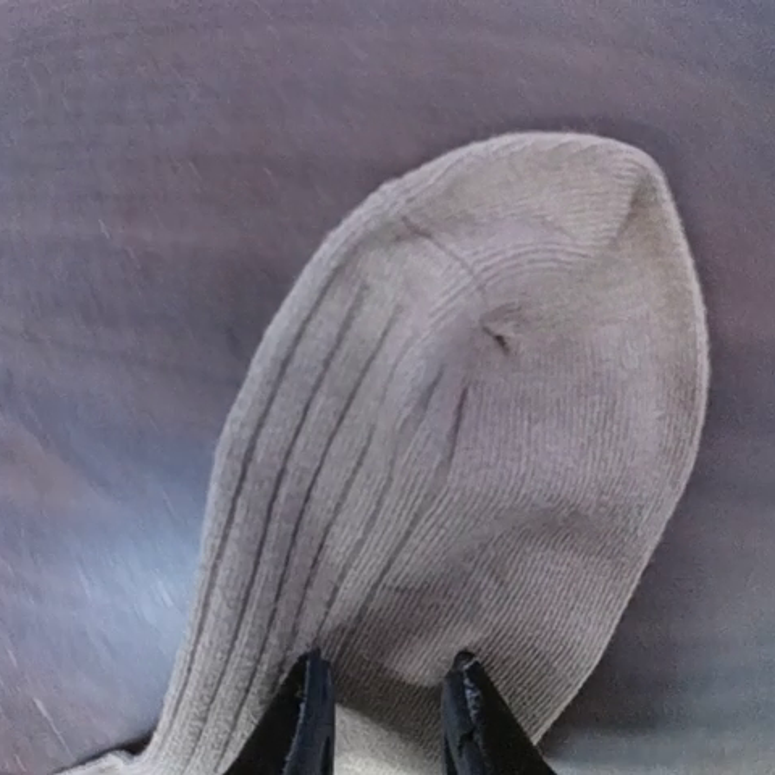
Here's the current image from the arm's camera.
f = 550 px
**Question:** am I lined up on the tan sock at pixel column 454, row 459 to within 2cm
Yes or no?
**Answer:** no

